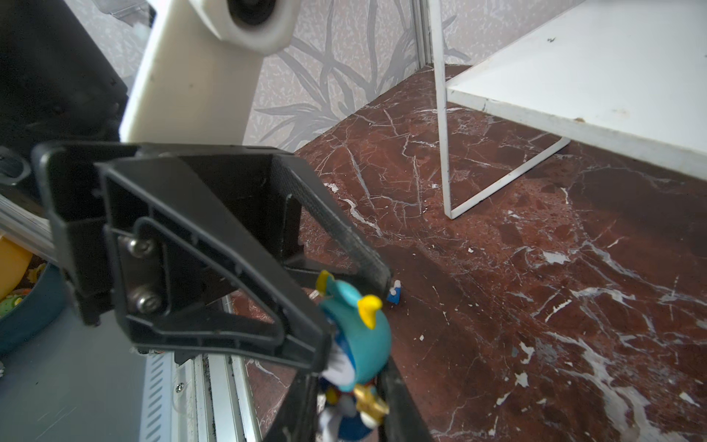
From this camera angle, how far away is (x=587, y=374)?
194 millimetres

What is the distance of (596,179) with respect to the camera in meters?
0.299

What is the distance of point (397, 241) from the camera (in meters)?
0.341

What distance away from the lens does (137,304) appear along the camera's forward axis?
86 mm

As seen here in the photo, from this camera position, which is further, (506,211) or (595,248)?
(506,211)

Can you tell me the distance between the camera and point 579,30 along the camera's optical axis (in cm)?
21.0

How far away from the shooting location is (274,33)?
97 millimetres

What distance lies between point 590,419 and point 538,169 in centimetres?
27.1

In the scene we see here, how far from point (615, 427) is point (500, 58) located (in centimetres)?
28.2

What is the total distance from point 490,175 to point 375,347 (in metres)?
0.362

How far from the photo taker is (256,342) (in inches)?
3.00

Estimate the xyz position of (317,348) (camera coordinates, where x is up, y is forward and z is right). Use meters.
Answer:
(-0.032, 0.067, -0.007)

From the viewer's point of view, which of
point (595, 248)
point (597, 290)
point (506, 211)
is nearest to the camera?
point (597, 290)

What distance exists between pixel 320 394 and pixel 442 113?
0.798ft

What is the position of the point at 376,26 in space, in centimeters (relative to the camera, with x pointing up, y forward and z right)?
(49.0, 66.3, 8.5)

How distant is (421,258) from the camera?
31.0cm

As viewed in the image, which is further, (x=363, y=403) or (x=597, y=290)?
(x=597, y=290)

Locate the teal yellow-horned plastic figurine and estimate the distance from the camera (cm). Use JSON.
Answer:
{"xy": [355, 336], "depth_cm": 7.7}
